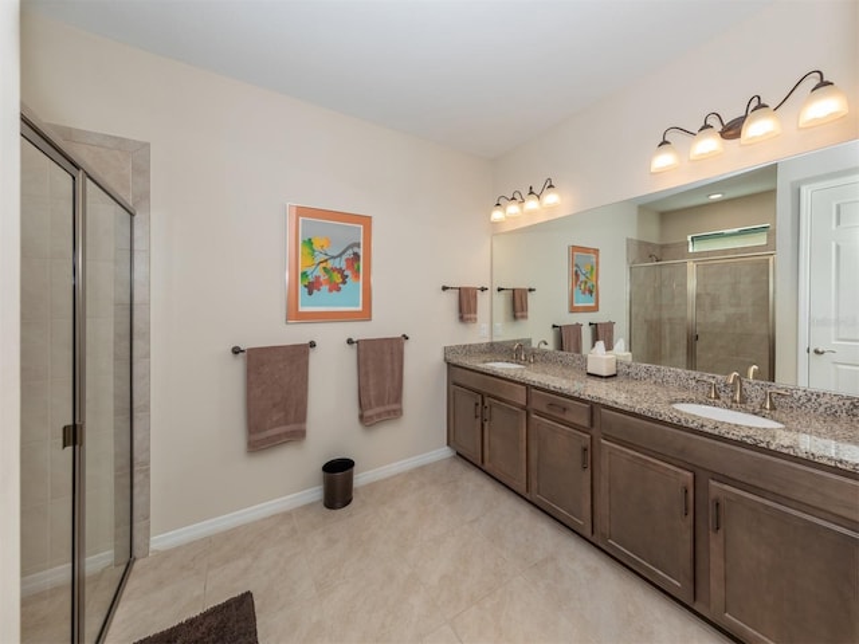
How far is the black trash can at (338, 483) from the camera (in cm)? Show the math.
Edge pixels: (337, 457), (337, 509)
True span: about 34.6 cm
Apparent span = 509 - 457 = 52 px
Focal length: about 330 px
Depth = focal length * true span / apparent span = 330 * 34.6 / 52 = 219.6 cm
